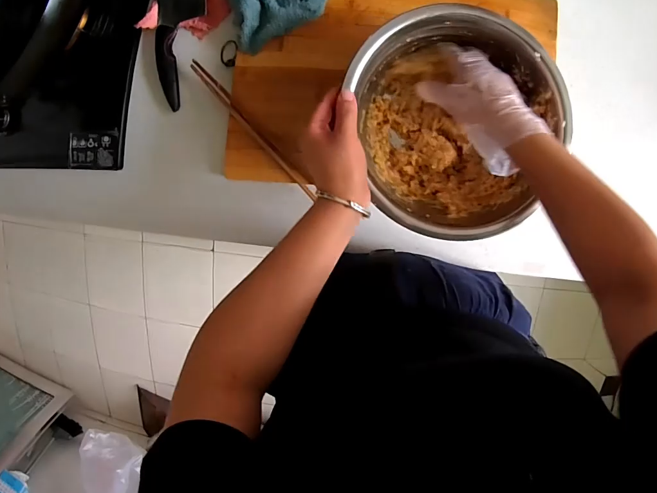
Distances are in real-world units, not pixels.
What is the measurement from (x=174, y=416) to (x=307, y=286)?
168mm

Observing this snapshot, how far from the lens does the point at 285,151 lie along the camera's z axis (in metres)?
0.495

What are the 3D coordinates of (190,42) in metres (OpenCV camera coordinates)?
(-0.206, -0.283, 0.483)

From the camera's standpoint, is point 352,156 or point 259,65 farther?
point 259,65

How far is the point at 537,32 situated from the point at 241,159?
0.438m

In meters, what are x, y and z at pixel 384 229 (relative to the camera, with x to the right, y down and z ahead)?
(0.078, -0.024, 0.548)

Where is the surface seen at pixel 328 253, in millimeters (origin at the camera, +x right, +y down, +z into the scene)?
(0, 7, 366)

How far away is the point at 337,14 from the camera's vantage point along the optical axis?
0.453 m

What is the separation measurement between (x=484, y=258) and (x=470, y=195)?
128mm

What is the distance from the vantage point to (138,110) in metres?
0.529

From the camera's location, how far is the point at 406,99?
1.523 ft

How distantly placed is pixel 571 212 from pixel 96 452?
130.3 centimetres

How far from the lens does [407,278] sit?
1.300 feet

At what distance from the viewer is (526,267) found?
1.735 ft

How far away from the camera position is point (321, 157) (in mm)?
361

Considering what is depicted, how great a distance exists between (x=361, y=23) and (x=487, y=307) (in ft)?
1.264

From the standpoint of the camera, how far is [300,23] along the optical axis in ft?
1.473

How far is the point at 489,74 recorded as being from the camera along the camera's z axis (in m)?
0.363

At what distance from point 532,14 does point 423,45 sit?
6.92 inches
